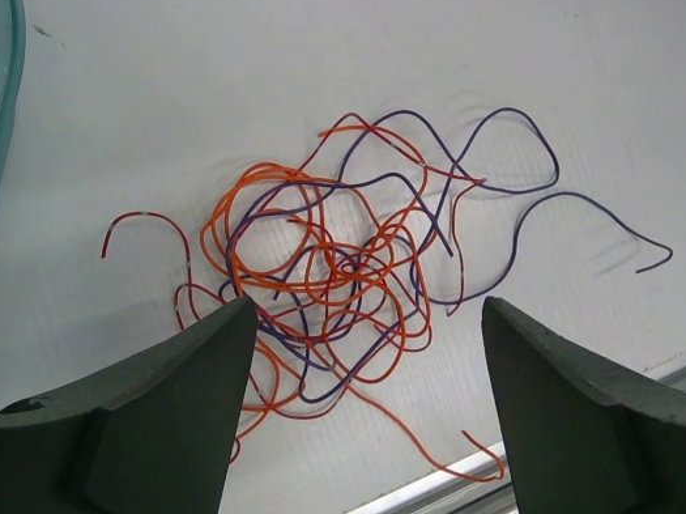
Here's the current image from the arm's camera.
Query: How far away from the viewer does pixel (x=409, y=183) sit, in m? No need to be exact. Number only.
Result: 0.28
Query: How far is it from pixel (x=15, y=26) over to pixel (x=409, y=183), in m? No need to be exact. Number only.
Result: 0.18
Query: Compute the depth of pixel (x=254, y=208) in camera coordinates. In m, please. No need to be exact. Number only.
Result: 0.25
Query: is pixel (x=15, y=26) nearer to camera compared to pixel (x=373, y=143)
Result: Yes
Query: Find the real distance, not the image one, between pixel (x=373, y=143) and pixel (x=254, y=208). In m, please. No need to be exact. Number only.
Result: 0.07
